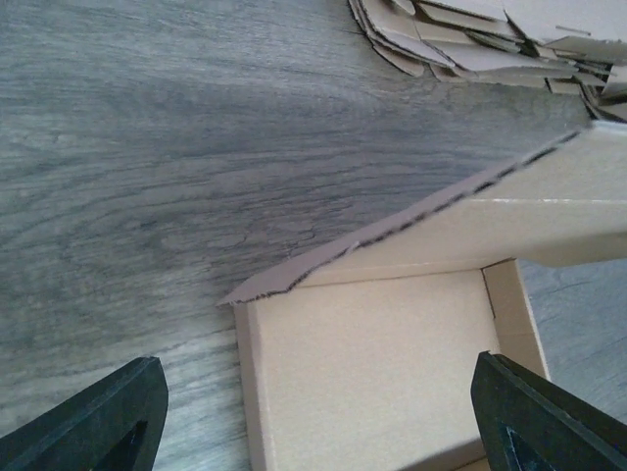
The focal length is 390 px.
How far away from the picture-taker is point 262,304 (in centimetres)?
22.0

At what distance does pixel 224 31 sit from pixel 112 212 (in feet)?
0.48

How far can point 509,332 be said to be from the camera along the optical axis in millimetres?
284

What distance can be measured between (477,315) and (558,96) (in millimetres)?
298

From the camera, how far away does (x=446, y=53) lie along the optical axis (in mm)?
327

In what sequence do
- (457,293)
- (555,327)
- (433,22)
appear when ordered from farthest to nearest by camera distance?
(433,22) → (555,327) → (457,293)

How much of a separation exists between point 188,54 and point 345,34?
0.433ft

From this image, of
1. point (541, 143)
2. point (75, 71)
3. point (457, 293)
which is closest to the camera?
point (75, 71)

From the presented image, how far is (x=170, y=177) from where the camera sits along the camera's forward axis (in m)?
0.22

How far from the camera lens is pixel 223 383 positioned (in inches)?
7.89

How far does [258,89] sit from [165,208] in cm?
10.6

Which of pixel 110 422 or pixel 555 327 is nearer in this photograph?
pixel 110 422

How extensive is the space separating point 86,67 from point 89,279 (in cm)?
12.1

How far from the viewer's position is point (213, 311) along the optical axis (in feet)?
0.68

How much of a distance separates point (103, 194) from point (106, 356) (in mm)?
82

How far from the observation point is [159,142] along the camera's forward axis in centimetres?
22.0

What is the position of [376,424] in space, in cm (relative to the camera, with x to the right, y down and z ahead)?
(3.6, 11.2, 23.0)

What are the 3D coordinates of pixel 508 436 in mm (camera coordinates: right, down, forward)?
(41, 42, 81)

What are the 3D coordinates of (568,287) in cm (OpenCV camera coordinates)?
(22.7, 4.4, 34.4)

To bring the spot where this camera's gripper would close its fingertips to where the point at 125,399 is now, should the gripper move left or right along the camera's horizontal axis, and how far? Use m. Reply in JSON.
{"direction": "left", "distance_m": 0.039}

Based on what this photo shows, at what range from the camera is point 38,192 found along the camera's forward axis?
0.19m

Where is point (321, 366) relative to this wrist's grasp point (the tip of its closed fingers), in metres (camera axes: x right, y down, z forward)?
(0.002, 0.040, 0.131)

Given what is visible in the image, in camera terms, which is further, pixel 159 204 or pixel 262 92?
pixel 262 92

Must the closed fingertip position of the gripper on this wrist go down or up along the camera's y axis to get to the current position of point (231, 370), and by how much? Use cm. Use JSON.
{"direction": "down", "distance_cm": 3.5}

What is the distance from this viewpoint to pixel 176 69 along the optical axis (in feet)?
0.78

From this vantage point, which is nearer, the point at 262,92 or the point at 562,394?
the point at 562,394

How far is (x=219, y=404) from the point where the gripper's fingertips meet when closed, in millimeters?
125
